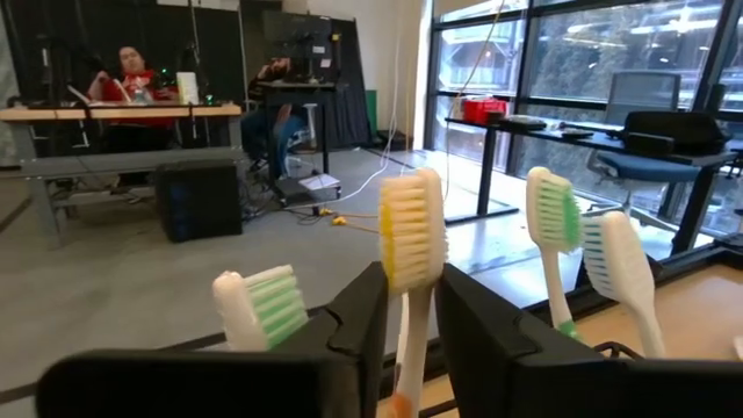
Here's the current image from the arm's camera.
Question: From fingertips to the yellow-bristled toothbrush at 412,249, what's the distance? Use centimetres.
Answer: 1.6 centimetres

